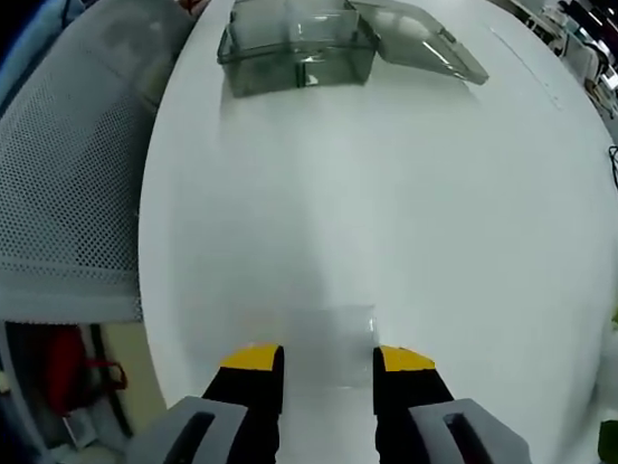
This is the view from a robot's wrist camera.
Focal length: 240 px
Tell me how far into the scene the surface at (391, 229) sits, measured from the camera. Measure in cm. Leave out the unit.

13.5

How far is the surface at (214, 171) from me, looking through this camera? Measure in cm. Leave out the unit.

14.9

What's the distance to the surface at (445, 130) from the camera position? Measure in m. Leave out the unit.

0.155

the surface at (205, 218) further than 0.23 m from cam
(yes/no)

No.

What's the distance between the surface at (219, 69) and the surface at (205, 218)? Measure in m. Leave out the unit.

0.157

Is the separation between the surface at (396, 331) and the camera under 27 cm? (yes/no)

Yes.

